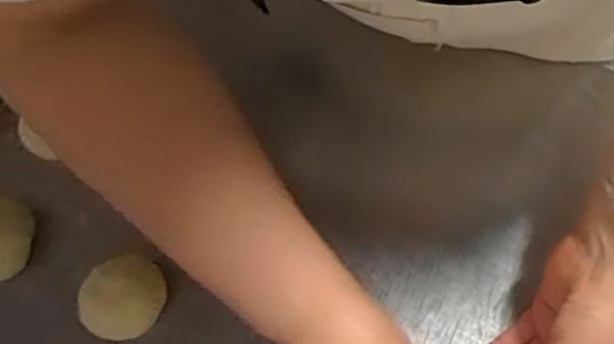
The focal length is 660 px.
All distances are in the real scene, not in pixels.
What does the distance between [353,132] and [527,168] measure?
0.601ft

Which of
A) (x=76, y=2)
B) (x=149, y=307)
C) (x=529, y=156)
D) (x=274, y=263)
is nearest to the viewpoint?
(x=76, y=2)

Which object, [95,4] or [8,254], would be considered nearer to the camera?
[95,4]

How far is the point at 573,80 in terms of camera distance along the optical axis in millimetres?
527

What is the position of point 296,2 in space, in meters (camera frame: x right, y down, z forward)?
(-0.010, -0.173, 0.668)

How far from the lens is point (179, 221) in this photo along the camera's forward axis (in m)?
0.364

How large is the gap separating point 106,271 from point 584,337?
1.038ft

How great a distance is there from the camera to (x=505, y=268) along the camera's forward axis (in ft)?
1.533

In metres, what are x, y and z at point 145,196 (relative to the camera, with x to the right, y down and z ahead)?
(-0.081, 0.012, 0.357)

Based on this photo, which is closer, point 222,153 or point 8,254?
point 222,153

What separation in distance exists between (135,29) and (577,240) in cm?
27.6

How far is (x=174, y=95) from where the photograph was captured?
37.0 centimetres

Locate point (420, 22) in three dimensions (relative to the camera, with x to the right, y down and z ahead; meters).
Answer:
(0.071, -0.093, 0.399)

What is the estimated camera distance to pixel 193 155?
1.212ft

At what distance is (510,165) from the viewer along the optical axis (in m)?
0.551

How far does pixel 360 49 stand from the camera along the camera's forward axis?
666 millimetres

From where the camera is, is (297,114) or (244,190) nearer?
(244,190)

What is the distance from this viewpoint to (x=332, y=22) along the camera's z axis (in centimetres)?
67.1

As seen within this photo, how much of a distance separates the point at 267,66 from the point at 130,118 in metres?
0.324

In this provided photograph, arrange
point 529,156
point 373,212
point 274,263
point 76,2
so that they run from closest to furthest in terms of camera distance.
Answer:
point 76,2 < point 274,263 < point 529,156 < point 373,212

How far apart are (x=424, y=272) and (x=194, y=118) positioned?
0.678 feet

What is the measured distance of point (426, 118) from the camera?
62.1 centimetres
